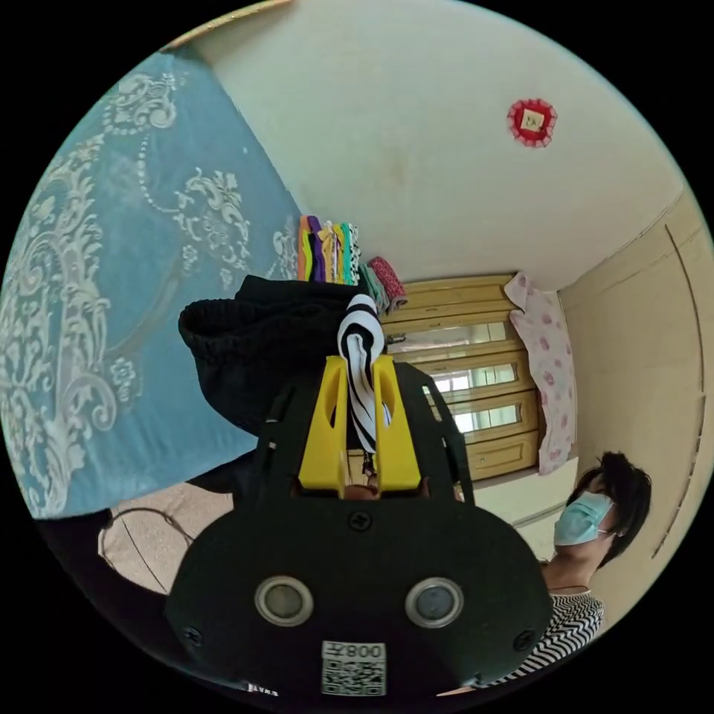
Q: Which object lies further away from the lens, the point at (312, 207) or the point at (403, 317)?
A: The point at (403, 317).
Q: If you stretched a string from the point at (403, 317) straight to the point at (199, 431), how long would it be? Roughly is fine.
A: 2.0 metres.
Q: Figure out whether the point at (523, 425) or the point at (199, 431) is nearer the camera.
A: The point at (199, 431).
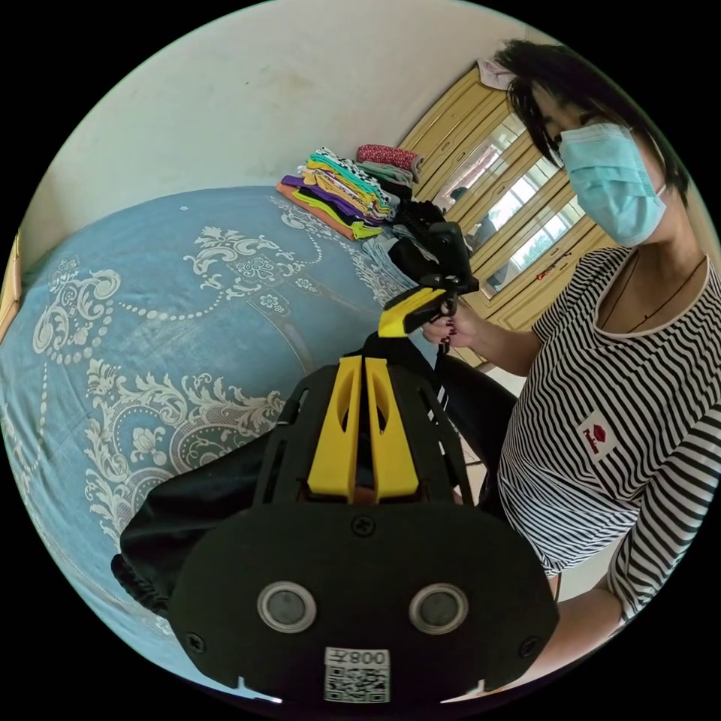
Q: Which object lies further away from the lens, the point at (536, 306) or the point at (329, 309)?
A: The point at (536, 306).
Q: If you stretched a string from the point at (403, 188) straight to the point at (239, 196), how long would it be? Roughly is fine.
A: 1.1 metres.
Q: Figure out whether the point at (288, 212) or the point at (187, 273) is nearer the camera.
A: The point at (187, 273).
